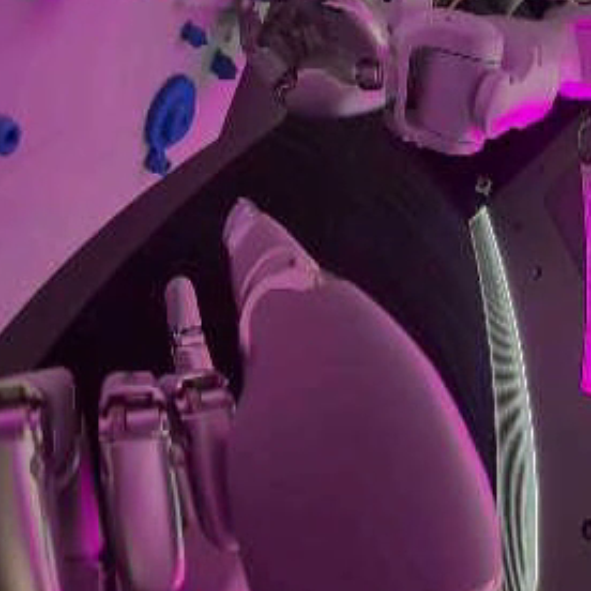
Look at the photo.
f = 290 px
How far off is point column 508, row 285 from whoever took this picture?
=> Roughly 1.731 m from the viewpoint.
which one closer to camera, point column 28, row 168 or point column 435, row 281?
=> Closer: point column 28, row 168
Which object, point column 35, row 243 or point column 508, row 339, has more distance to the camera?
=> Point column 508, row 339.
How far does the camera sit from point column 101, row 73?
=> About 0.138 m.
